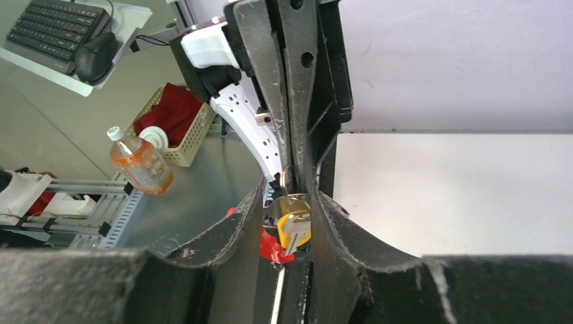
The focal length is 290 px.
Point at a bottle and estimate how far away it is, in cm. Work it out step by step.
Position in the image: (138, 160)
Opposite edges: (109, 129), (165, 190)
Span in pixels = √((165 − 109)² + (190 − 129)²) = 83 px
True span ≈ 19.7 cm
Distance = focal length × true span ÷ span in pixels = 290 × 19.7 ÷ 83 = 68.8 cm
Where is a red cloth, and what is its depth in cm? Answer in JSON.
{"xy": [171, 115], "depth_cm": 88.6}
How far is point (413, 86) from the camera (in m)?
0.73
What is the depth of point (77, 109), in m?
1.23
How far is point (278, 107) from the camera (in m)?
0.17
